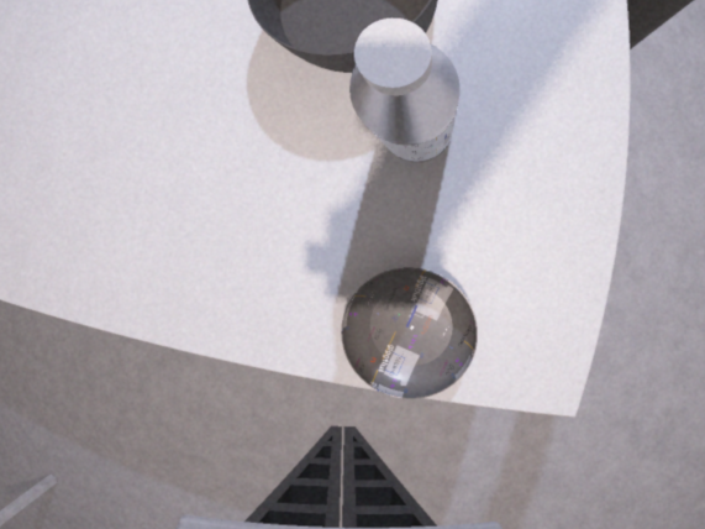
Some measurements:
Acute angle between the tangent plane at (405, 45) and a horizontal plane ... 0°
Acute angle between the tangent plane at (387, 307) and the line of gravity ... 90°
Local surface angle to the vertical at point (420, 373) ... 56°
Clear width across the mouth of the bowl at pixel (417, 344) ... 11 cm
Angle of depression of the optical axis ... 76°
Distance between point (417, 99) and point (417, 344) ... 22 cm
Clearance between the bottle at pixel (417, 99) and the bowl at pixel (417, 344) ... 8 cm
